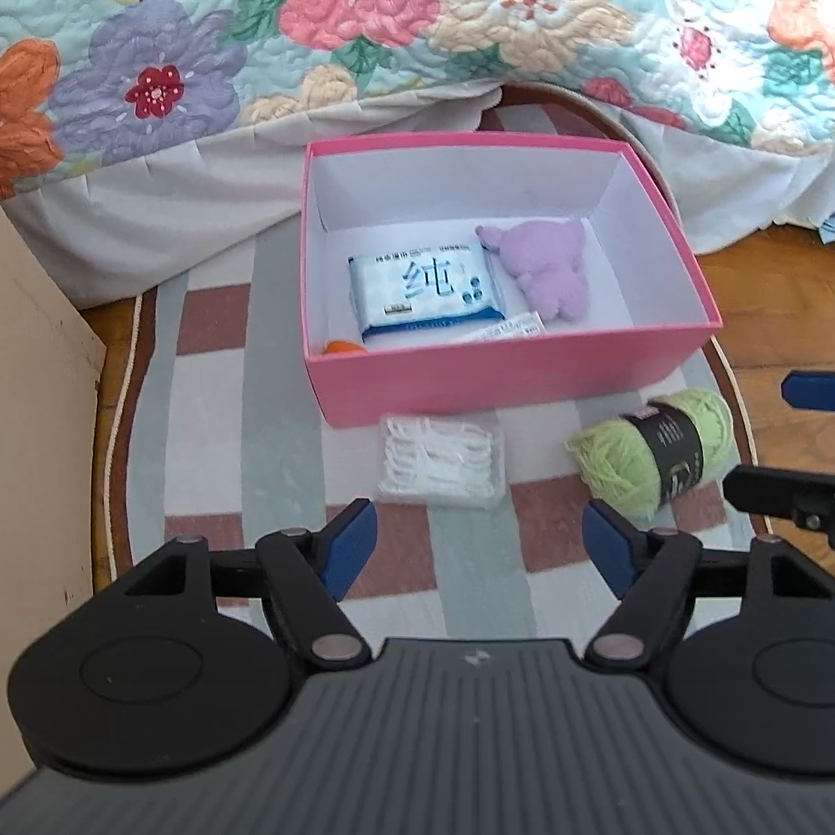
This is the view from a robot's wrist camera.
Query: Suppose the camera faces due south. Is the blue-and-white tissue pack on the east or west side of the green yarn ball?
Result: east
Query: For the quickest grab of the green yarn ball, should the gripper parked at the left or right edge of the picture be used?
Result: right
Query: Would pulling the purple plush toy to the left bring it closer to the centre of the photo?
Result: yes
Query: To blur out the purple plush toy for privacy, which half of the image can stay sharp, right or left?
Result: left
